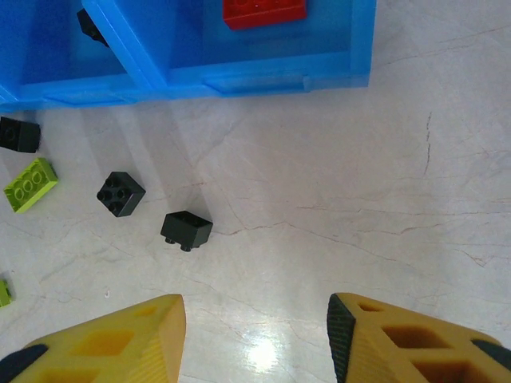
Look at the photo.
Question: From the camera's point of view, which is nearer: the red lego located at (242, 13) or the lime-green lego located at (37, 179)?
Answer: The red lego.

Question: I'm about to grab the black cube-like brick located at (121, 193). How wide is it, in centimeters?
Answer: 3.7 centimeters.

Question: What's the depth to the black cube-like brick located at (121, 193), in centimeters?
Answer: 29.0 centimeters.

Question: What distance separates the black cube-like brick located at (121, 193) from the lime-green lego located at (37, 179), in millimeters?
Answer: 122 millimeters.

